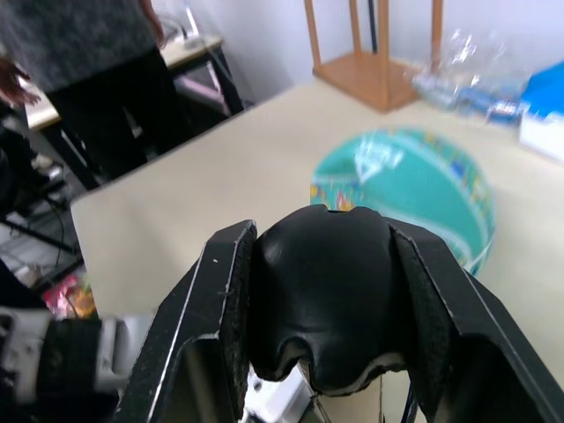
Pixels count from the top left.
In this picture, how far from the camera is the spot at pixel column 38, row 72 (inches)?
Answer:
Approximately 32.3 inches.
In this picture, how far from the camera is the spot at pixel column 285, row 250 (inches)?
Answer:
Approximately 3.1 inches.
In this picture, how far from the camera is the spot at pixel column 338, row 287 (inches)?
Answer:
Approximately 2.8 inches.
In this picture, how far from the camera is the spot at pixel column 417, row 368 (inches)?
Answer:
Approximately 2.7 inches.
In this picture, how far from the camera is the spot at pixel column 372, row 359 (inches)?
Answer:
Approximately 2.5 inches.
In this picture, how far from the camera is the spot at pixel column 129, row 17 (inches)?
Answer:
Approximately 33.7 inches.
